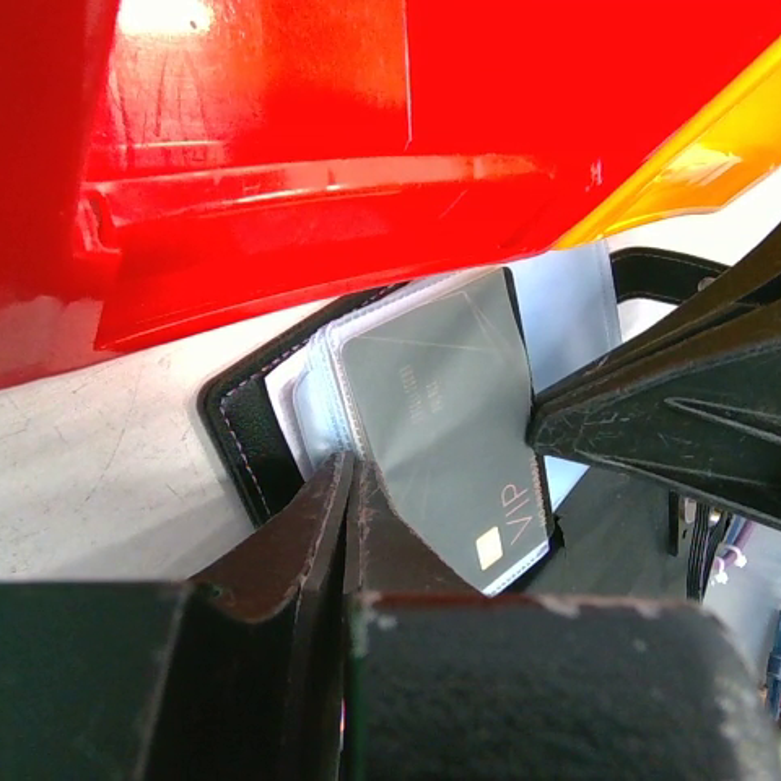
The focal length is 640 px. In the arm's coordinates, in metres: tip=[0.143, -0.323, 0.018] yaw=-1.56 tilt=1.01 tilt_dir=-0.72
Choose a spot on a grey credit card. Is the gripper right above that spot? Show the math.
Grey credit card: pixel (435, 378)
Where the gripper would land: (339, 467)
Error right in the image ≈ 0.028 m
Error up in the image ≈ 0.019 m
Image right, in the arm's axes = (cos(yaw), sin(yaw)) = (cos(-1.56), sin(-1.56)) = (0.011, -1.000)
Image up, in the arm's axes = (-sin(yaw), cos(yaw)) = (1.000, 0.011)
Move = error right × image right + error up × image up = 0.028 × (0.011, -1.000) + 0.019 × (1.000, 0.011) = (0.019, -0.028) m
Goal = tip + move = (0.143, -0.323) + (0.019, -0.028) = (0.162, -0.351) m
Length of the move = √(0.019² + (-0.028)²) = 0.034 m
Lined up (within 0.02 m)? 0.034 ≥ 0.02, so no
